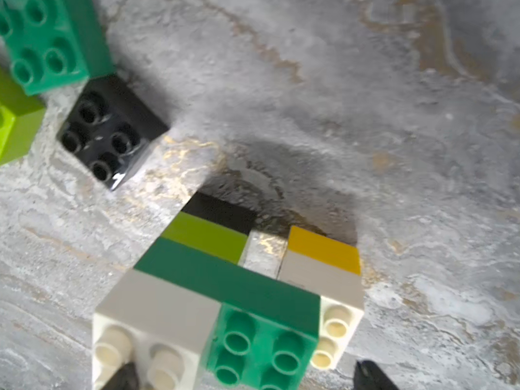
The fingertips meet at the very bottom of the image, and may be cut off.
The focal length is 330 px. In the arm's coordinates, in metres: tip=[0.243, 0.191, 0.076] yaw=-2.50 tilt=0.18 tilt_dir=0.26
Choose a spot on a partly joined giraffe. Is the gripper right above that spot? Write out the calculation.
Partly joined giraffe: pixel (228, 283)
Where the gripper would land: (258, 351)
Gap right in the picture ≈ -0.012 m
Gap up in the picture ≈ 0.016 m
Picture right, in the arm's axes = (cos(yaw), sin(yaw)) = (cos(-2.50), sin(-2.50)) = (-0.801, -0.598)
Picture up, in the arm's axes = (-sin(yaw), cos(yaw)) = (0.598, -0.801)
Move = gap right · picture right + gap up · picture up = -0.012 · (-0.801, -0.598) + 0.016 · (0.598, -0.801) = (0.019, -0.006) m
Goal = tip + move = (0.243, 0.191) + (0.019, -0.006) = (0.262, 0.185) m
Distance to move = √(0.019² + (-0.006)²) = 0.01992 m
Lined up (within 0.02 m)? 0.01992 < 0.02, so yes
